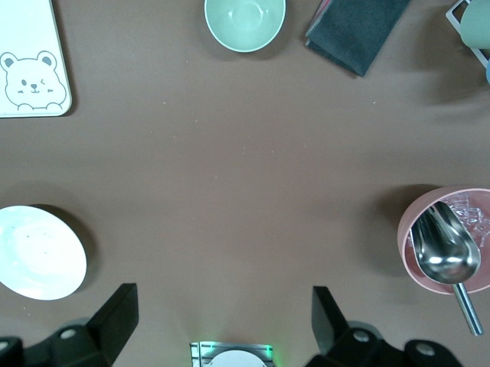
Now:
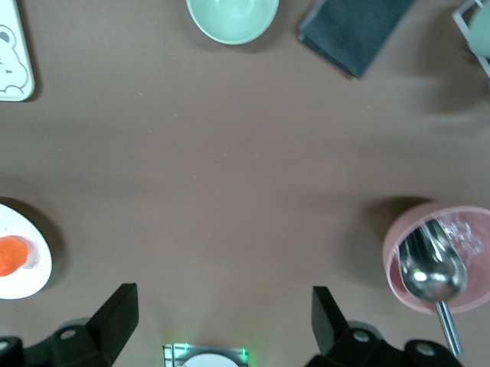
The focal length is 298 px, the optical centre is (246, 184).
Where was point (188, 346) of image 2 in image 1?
[214, 344]
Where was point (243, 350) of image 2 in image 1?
[267, 346]
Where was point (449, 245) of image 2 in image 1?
[461, 229]
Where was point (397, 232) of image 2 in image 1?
[409, 219]
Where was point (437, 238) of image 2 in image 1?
[449, 222]
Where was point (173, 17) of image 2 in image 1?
[192, 33]
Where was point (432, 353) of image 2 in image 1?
on the gripper
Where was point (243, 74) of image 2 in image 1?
[256, 79]
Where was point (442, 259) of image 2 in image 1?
[455, 241]
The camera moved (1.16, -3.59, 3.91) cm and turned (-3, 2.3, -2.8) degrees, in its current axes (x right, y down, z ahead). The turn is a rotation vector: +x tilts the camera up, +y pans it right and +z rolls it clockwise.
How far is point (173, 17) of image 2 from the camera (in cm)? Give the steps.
Same point in image 1: (192, 33)
Lens distortion: small
With the camera's turn undone = (192, 33) rotated by (3, -2.3, 2.8) degrees = (186, 9)
Parallax in x = 186 - 173 = 13 px
Pixels from centre = 186 - 246 = -60 px
Depth = (focal length · move right - pixels from centre · move ahead) / parallax = (298 · 1.16 - (-60) · 3.91) / 13 = (345.68 - (-234.6)) / 13 = 580.28 / 13 = 44.6 cm
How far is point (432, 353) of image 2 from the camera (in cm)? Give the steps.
Same point in image 1: it moves with the camera, so can't triangulate
Depth ≈ 9.2 cm
